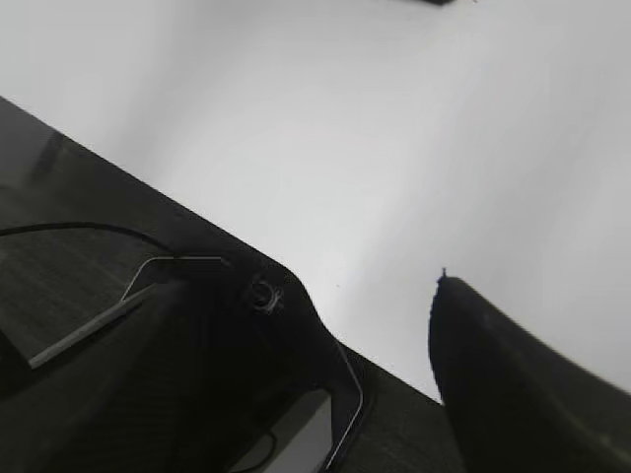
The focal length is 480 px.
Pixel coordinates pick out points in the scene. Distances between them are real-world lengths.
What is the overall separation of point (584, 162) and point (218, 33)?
0.281 metres

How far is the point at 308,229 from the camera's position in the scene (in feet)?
1.151

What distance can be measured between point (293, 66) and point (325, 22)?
1.60 inches

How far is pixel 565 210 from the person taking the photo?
1.024 ft

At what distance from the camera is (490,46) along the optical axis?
0.333 m

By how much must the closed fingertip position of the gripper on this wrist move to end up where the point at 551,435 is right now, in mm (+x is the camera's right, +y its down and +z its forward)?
(33, 4, -55)

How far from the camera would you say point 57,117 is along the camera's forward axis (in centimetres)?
40.9

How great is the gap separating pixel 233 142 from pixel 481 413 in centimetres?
31.1

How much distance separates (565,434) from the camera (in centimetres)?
6.3

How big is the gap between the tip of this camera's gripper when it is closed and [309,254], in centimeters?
22.7

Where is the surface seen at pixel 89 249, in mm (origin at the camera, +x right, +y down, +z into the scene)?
(-566, 77, 1206)

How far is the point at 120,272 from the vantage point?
3.844 ft

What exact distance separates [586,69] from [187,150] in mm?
286

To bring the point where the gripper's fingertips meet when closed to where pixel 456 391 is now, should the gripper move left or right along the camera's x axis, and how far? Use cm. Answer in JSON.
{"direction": "right", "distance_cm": 3.1}

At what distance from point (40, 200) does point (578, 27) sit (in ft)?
4.070

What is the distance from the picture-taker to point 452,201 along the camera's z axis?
329 mm

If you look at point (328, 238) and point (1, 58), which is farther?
point (1, 58)

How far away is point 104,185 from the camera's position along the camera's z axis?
1166mm

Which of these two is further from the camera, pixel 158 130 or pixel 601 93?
pixel 158 130

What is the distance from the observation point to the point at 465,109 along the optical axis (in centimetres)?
33.3

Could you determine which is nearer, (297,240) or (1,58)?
(297,240)

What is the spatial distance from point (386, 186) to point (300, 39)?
13.2cm

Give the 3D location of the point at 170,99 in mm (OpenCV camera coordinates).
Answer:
(-118, -95, 387)

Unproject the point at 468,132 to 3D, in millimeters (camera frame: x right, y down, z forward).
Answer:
(103, -59, 331)

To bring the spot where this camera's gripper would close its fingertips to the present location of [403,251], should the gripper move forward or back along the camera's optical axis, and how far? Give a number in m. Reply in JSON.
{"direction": "forward", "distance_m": 0.212}
